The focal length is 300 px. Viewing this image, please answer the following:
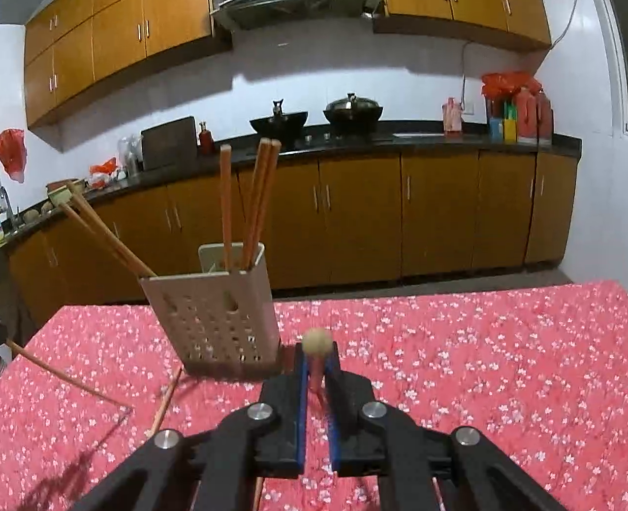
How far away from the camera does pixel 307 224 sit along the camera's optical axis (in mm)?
1468

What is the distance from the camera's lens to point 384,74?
1.641m

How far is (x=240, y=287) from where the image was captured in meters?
0.273

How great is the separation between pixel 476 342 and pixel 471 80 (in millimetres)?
2015

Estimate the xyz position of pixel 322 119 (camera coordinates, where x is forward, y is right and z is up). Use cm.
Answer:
(177.6, 5.3, 85.5)

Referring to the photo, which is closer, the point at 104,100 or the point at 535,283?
the point at 535,283

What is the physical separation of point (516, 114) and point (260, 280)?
1.968 meters

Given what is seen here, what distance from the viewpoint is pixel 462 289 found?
4.970 ft

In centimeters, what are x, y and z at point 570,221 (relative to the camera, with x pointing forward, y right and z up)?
(138.7, 160.5, 25.5)

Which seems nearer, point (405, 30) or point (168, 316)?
point (168, 316)

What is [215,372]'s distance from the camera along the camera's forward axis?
33.5 cm

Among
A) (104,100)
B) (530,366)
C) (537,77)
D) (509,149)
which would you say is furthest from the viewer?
(104,100)

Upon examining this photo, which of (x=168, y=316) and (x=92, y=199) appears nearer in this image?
(x=168, y=316)

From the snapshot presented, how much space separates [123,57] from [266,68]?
0.920 m

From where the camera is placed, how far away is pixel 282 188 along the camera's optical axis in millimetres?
1396

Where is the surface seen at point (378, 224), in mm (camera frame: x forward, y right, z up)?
(1464, 317, 155)

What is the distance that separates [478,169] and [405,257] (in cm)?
61.0

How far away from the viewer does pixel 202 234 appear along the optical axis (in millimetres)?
1490

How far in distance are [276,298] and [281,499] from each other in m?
1.490

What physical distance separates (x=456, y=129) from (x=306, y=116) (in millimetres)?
961

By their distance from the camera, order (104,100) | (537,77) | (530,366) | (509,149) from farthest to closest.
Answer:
(104,100), (537,77), (509,149), (530,366)

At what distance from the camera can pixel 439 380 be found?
295 millimetres

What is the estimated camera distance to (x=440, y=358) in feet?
1.074
